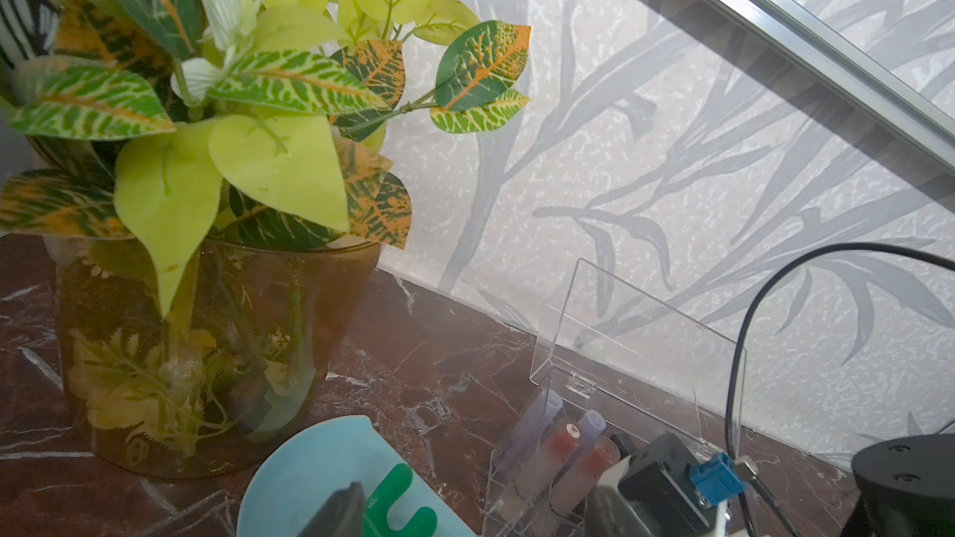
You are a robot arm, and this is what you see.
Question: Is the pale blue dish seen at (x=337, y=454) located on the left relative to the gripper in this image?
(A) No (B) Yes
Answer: (B)

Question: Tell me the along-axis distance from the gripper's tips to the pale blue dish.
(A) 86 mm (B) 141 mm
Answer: (B)

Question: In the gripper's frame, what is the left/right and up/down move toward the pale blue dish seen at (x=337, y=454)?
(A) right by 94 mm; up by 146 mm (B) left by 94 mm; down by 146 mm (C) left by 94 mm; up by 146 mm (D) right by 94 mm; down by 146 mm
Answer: (B)

